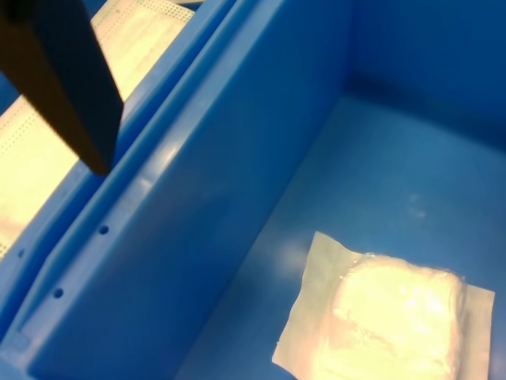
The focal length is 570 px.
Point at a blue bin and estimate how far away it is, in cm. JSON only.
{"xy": [231, 183], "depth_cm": 22.2}
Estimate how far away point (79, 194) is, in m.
0.164
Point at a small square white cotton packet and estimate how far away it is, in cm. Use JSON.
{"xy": [387, 329], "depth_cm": 22.9}
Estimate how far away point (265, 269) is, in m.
0.274
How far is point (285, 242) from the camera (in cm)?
27.9
